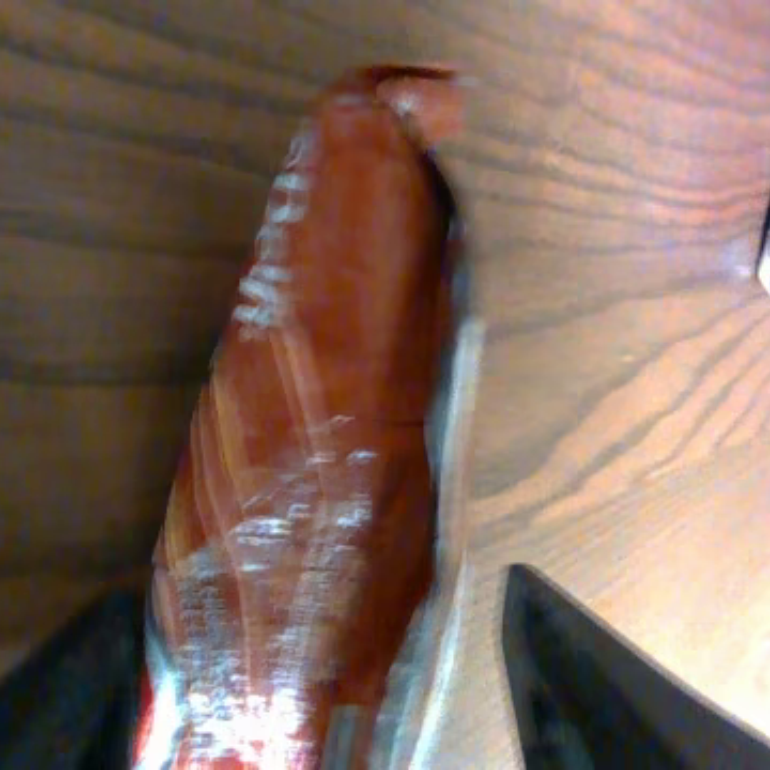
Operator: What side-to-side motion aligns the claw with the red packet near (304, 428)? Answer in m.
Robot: 0.001 m to the right
